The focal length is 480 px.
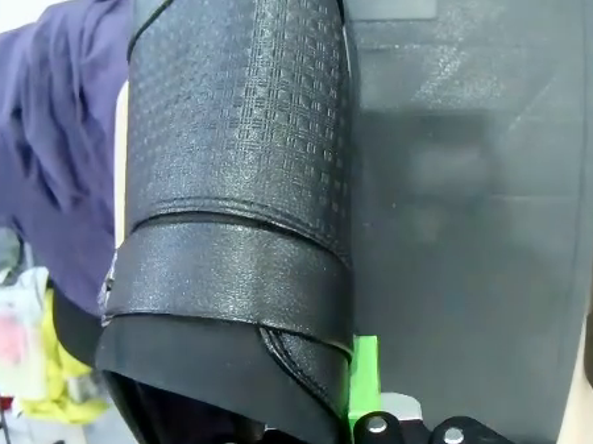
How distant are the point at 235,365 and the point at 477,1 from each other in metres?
0.166

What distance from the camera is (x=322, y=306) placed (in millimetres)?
109

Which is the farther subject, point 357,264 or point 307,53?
point 357,264

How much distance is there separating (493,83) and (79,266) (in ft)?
2.538

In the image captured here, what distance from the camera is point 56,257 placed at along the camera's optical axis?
78.9 cm

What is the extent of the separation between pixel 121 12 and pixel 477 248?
501 mm

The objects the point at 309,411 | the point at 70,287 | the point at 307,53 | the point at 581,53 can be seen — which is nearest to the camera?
the point at 309,411

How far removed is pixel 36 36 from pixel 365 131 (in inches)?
20.83

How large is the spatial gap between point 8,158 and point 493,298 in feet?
2.211

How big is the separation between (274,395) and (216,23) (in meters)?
0.093

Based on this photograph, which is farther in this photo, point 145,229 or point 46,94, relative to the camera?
point 46,94

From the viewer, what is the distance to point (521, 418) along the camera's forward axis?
21.5 centimetres

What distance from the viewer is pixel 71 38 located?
0.509 m

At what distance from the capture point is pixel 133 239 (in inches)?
4.42

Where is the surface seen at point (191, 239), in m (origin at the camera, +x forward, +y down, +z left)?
(0.106, 0.004, 0.023)

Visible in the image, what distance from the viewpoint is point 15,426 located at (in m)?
1.545

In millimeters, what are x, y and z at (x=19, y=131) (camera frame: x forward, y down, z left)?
(572, -124, 379)

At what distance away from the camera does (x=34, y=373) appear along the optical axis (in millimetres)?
1282

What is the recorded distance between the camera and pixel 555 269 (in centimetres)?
19.2

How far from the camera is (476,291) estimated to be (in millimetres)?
202

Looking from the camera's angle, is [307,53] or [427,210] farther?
[427,210]

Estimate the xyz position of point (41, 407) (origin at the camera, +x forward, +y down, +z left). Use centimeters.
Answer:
(128.4, 56.8, 81.2)

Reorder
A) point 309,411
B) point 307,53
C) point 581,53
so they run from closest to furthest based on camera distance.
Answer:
point 309,411, point 307,53, point 581,53
